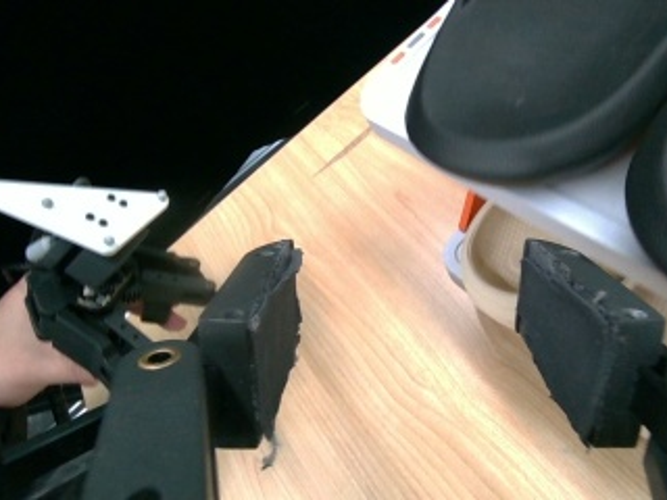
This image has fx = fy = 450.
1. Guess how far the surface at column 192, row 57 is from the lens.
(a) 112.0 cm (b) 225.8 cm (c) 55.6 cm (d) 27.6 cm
(a)
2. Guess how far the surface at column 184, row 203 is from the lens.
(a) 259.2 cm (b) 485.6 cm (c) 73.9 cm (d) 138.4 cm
(d)
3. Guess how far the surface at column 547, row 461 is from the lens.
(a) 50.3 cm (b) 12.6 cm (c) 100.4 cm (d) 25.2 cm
(d)
